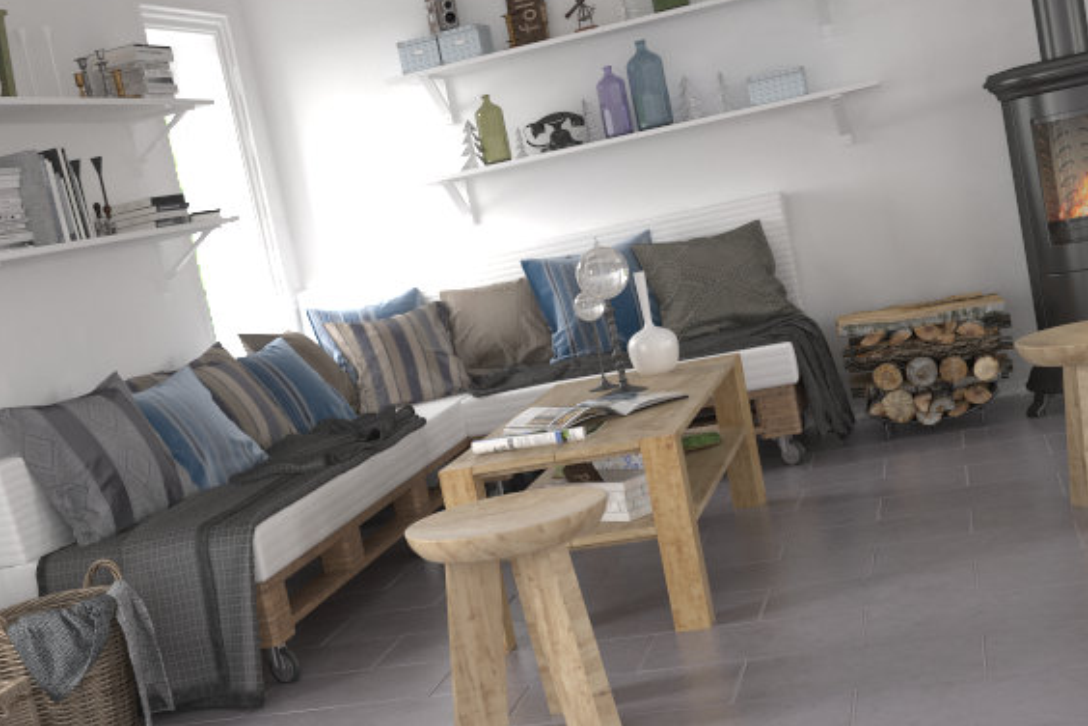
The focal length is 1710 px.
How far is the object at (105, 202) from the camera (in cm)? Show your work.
Opposite edges: (96, 156), (109, 233)
Actual size ~ 24.8 cm
Size in the image = sqrt((109 - 96)**2 + (233 - 156)**2) = 78 px
Distance from the camera = focal length * actual size / size in the image = 1710 * 24.8 / 78 = 543.7 cm
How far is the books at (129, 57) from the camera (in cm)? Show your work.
Opposite edges: (95, 55), (173, 55)
Actual size ~ 26.2 cm
Size in the image = 173 - 95 = 78 px
Distance from the camera = focal length * actual size / size in the image = 1710 * 26.2 / 78 = 574.4 cm
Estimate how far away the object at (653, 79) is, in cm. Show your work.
Opposite edges: (638, 39), (657, 127)
Actual size ~ 33.9 cm
Size in the image = sqrt((657 - 638)**2 + (127 - 39)**2) = 90 px
Distance from the camera = focal length * actual size / size in the image = 1710 * 33.9 / 90 = 644.1 cm
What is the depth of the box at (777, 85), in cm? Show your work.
Opposite edges: (748, 92), (806, 80)
Actual size ~ 22.2 cm
Size in the image = sqrt((806 - 748)**2 + (92 - 80)**2) = 59 px
Distance from the camera = focal length * actual size / size in the image = 1710 * 22.2 / 59 = 643.4 cm
